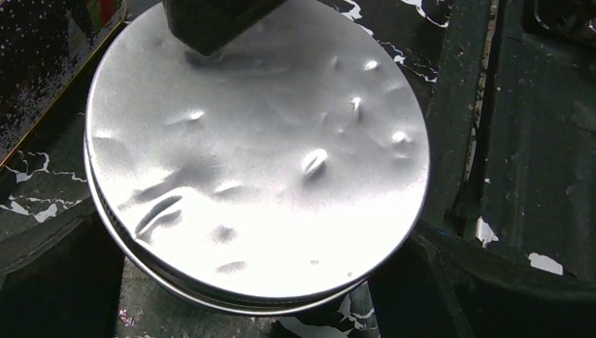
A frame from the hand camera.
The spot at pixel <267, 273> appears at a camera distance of 8 cm.
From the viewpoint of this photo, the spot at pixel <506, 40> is 24 cm away.
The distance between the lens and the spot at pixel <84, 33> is 15 cm.
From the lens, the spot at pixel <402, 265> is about 9 cm away.
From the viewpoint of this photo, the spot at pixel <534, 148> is 21 cm away.
